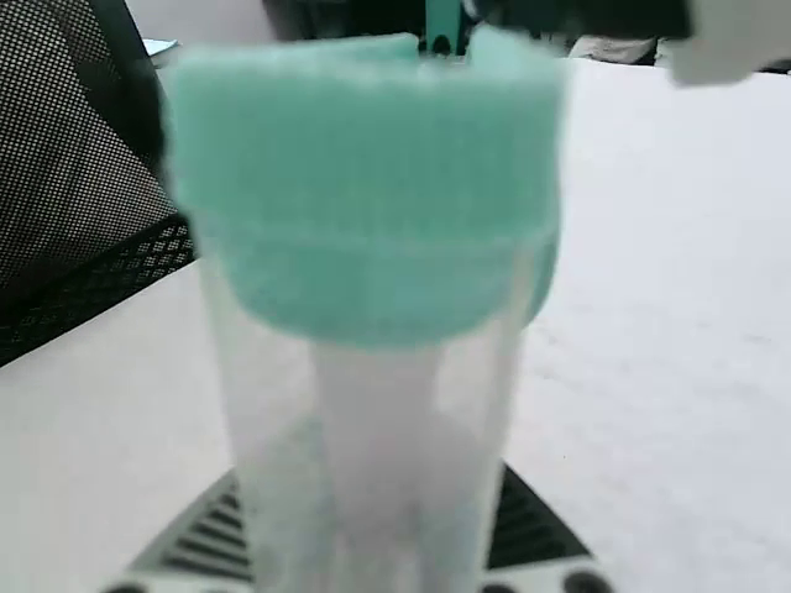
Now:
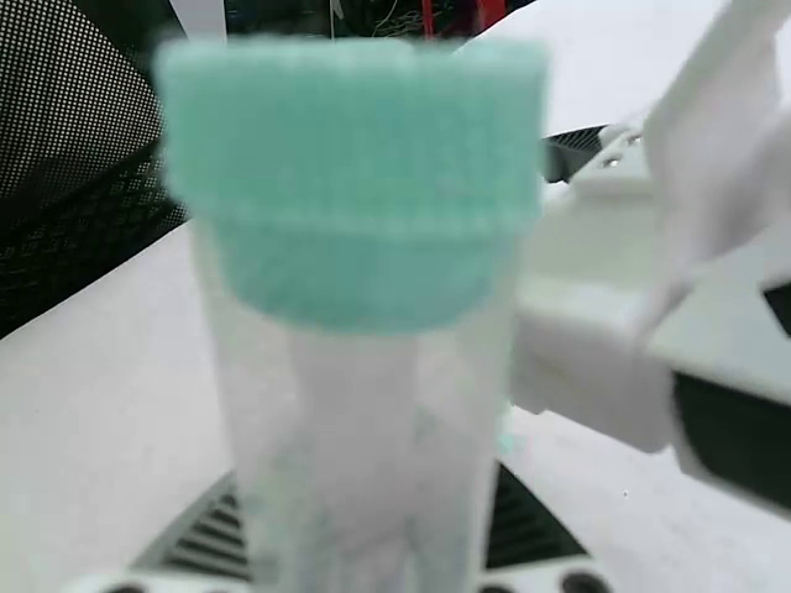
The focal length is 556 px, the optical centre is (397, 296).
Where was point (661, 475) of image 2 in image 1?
[579, 447]
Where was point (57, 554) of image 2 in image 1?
[26, 569]
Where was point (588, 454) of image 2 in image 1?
[516, 437]
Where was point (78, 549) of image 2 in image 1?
[46, 563]
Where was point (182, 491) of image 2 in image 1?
[149, 505]
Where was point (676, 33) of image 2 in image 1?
[586, 131]
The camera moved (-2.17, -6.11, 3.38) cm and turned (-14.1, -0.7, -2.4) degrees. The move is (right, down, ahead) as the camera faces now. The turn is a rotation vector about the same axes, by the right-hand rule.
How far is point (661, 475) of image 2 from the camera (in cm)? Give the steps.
In image 1: (579, 447)
Lens distortion: small
Without the rotation = (579, 447) rotated by (14.1, 0.7, 2.4) degrees = (576, 314)
Shift in y = 314 - 475 = -161 px
Pixels from centre = 314 - 296 = 18 px
Depth = (focal length · move down - pixels from centre · move ahead) / shift = (556 · (-6.11) - 18 · 3.38) / (-161) = (-3397.16 - 60.84) / (-161) = -3458 / (-161) = 21.5 cm
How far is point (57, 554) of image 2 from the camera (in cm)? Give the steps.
In image 1: (26, 569)
Lens distortion: small
Without the rotation = (26, 569) rotated by (14.1, 0.7, 2.4) degrees = (57, 400)
Shift in y = 400 - 554 = -154 px
Pixels from centre = 400 - 296 = 104 px
Depth = (focal length · move down - pixels from centre · move ahead) / shift = (556 · (-6.11) - 104 · 3.38) / (-154) = (-3397.16 - 351.52) / (-154) = -3748.68 / (-154) = 24.3 cm
